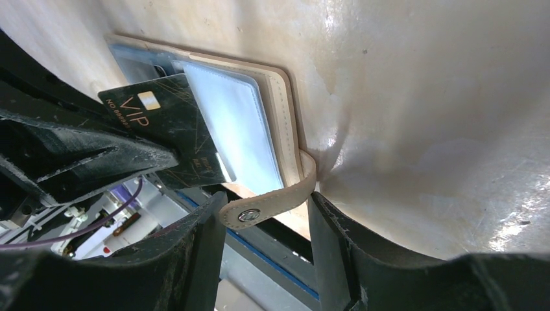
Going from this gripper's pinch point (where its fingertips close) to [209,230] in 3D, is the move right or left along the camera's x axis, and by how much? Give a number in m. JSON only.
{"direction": "left", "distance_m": 0.020}

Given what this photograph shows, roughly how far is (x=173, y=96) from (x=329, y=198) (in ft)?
0.332

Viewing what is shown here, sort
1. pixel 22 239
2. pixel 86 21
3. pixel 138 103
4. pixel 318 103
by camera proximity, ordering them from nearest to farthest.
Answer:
1. pixel 318 103
2. pixel 138 103
3. pixel 86 21
4. pixel 22 239

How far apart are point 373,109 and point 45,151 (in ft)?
0.595

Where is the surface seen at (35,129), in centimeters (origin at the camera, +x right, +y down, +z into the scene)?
(-13.2, -1.5, 15.2)

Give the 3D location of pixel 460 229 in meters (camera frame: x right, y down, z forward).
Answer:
(0.067, 0.026, 0.101)

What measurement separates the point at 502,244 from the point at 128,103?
0.181 meters

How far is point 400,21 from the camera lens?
70mm

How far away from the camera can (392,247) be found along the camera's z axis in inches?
3.05

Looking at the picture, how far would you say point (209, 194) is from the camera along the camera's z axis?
29.6cm

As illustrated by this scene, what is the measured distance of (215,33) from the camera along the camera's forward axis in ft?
0.394

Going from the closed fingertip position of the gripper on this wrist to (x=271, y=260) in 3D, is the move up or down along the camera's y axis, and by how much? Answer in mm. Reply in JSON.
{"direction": "down", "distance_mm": 88}

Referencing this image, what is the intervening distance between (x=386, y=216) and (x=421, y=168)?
0.037 metres

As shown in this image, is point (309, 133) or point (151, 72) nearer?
point (309, 133)

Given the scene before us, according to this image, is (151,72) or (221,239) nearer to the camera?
(221,239)

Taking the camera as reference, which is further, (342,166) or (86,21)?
(86,21)

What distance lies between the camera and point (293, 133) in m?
0.123

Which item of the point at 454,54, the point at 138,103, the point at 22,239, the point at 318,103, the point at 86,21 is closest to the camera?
the point at 454,54

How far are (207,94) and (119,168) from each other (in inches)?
3.24

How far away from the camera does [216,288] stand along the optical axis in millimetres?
117

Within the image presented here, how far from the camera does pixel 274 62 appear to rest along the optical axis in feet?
0.357

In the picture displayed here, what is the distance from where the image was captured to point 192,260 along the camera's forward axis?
0.081 meters

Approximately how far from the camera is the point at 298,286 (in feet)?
0.939

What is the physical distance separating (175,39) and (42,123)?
0.266ft

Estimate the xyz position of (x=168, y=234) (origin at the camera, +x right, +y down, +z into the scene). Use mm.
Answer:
(-33, 24, 87)

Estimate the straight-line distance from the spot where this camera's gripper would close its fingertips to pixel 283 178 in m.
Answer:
0.013

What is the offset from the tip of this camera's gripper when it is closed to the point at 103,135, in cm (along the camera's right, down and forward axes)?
(-9.3, -3.3, 0.8)
